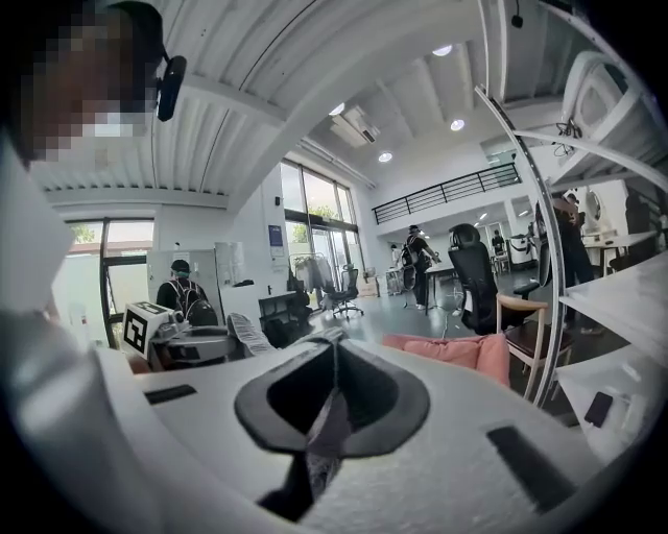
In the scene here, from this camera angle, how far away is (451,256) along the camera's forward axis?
1.243 meters

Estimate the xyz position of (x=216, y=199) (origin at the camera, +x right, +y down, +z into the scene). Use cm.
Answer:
(-211.9, -112.4, 227.7)

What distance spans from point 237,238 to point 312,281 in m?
1.796

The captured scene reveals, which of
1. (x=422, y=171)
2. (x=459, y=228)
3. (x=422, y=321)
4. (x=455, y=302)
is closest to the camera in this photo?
(x=459, y=228)

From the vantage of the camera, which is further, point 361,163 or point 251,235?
point 361,163

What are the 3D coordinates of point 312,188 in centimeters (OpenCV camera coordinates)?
(-80.3, -248.1, 488.5)

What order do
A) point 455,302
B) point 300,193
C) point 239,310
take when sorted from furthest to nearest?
point 300,193 > point 455,302 > point 239,310

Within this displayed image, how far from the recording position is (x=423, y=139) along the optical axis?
5.175m

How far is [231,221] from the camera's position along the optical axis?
2543 mm

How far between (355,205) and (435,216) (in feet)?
10.798

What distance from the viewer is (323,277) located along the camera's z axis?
3647 mm

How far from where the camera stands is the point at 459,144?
14.239 feet

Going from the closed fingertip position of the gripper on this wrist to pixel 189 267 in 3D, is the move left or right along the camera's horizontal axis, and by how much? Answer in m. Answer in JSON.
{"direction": "left", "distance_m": 1.899}

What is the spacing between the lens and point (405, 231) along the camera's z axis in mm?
6694

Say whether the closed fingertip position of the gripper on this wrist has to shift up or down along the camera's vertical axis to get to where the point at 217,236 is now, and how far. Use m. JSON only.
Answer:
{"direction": "up", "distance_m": 0.524}

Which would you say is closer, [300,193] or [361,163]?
[300,193]

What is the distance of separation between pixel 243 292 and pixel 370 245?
525.1cm

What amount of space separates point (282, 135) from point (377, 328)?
2874 millimetres

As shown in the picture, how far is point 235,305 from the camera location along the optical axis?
1.952m

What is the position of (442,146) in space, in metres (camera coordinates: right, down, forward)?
(4.232, -4.724, 4.799)

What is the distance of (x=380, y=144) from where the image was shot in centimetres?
538.7

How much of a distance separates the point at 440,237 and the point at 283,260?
693.1cm

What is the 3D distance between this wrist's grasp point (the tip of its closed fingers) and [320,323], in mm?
3341

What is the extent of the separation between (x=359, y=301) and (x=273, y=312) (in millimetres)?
2700

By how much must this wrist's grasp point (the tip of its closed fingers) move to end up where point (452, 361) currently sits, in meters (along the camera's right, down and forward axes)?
(0.551, 0.410, 0.469)

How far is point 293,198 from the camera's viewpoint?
13.734 ft

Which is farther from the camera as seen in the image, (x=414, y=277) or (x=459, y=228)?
(x=414, y=277)
